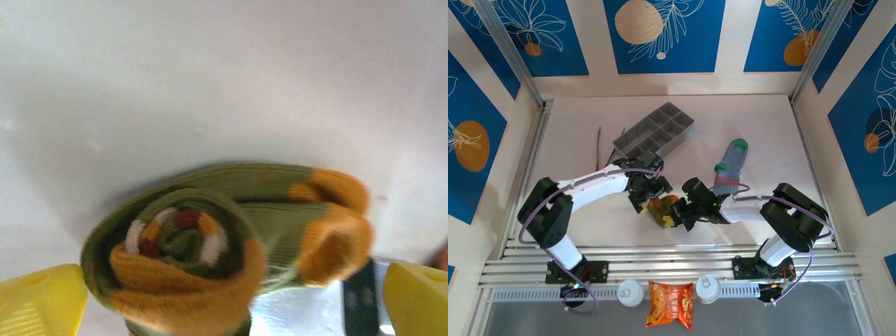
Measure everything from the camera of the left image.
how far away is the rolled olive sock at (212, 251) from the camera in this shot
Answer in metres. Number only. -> 0.11
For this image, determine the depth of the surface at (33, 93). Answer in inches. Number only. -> 4
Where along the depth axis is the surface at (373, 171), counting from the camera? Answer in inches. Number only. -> 6
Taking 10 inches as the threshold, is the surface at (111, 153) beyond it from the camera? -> No
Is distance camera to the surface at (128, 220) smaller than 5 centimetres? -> No
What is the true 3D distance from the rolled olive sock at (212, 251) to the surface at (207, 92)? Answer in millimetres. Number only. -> 57
